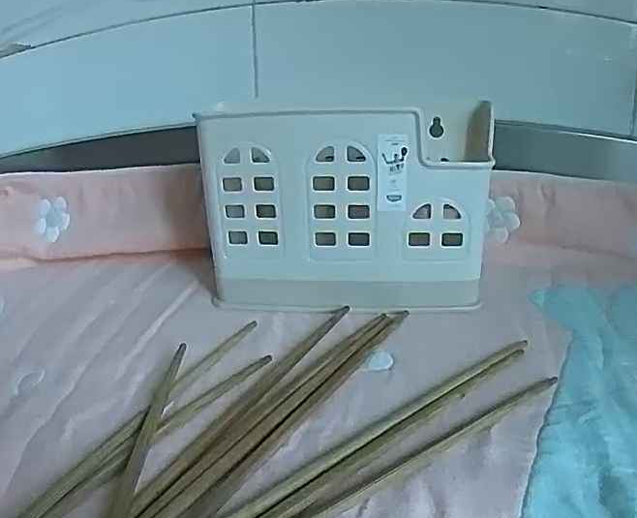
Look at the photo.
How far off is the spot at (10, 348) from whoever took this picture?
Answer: 408 millimeters
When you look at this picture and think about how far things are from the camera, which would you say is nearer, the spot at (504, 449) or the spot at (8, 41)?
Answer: the spot at (504, 449)
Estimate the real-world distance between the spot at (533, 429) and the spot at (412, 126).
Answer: 195 millimeters
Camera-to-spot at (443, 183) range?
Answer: 379 millimeters
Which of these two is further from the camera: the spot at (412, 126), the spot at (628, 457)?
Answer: the spot at (412, 126)
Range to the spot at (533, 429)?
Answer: 283 millimeters
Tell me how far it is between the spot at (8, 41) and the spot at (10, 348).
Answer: 339 millimeters
